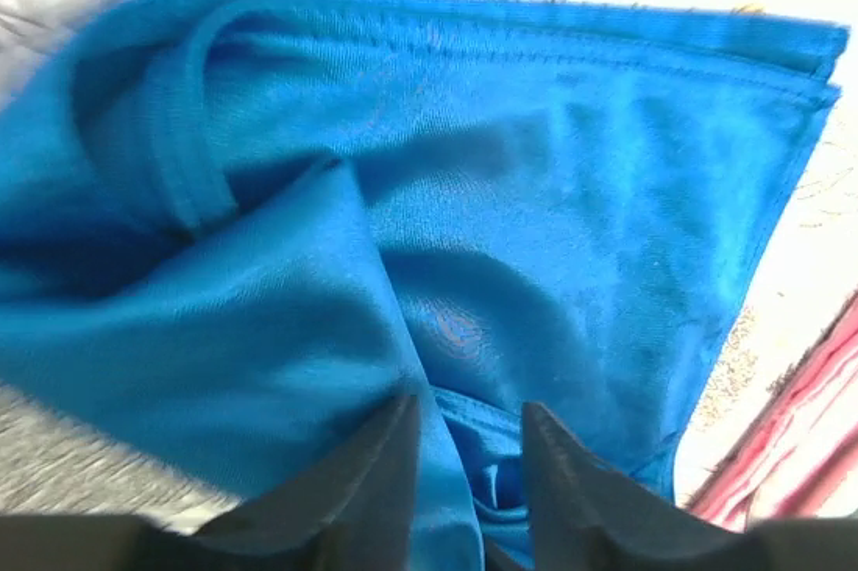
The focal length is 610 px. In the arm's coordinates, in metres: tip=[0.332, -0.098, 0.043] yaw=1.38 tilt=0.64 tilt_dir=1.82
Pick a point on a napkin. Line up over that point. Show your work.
Napkin: pixel (577, 195)
Spot straight below the gripper: (429, 374)
Offset right in the picture: about 0.050 m
Offset up in the picture: about 0.038 m
Picture right, in the arm's axes = (cos(yaw), sin(yaw)) = (cos(1.38), sin(1.38)) = (0.190, 0.982)
Picture up, in the arm's axes = (-sin(yaw), cos(yaw)) = (-0.982, 0.190)
Move = offset right * picture right + offset up * picture up = 0.050 * (0.190, 0.982) + 0.038 * (-0.982, 0.190) = (-0.028, 0.056) m
New position = tip + move = (0.332, -0.098) + (-0.028, 0.056) = (0.304, -0.042) m
Length of the move = sqrt((-0.028)^2 + 0.056^2) = 0.063 m
Lined up before moving (within 0.02 m)? 0.063 >= 0.02, so no
